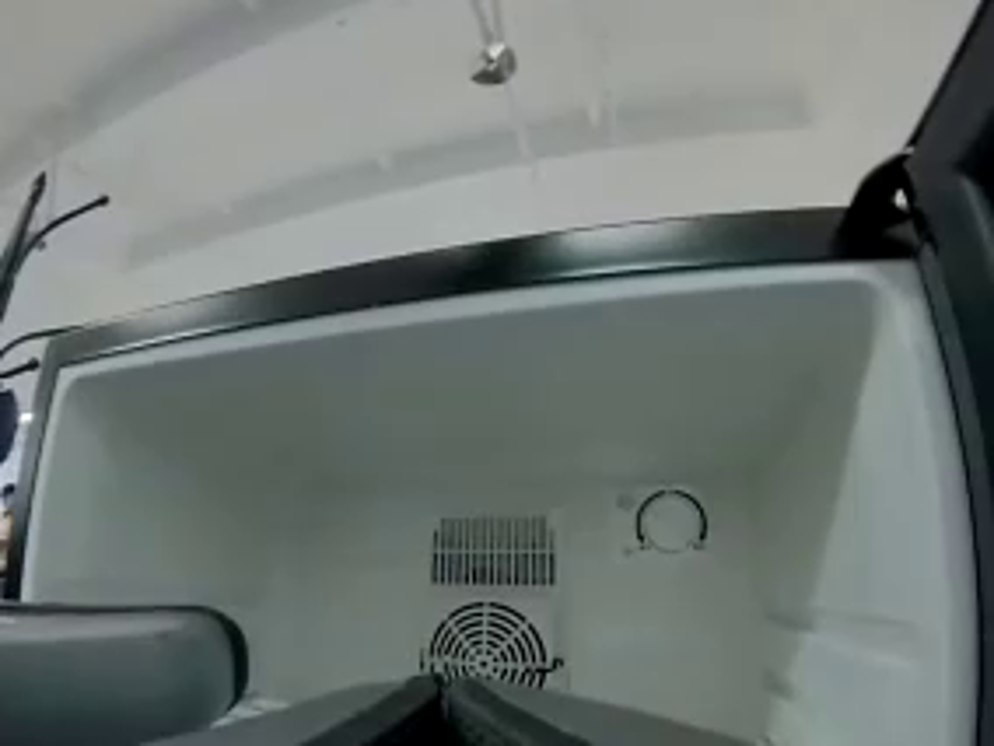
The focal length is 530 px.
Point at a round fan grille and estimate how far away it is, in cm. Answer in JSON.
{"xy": [495, 639], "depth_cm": 33.4}
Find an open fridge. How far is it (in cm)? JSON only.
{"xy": [365, 432], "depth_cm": 29.4}
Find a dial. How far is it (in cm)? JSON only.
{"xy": [673, 523], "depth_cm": 32.0}
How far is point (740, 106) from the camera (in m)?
2.804
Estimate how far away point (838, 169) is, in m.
2.639
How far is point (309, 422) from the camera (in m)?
0.285
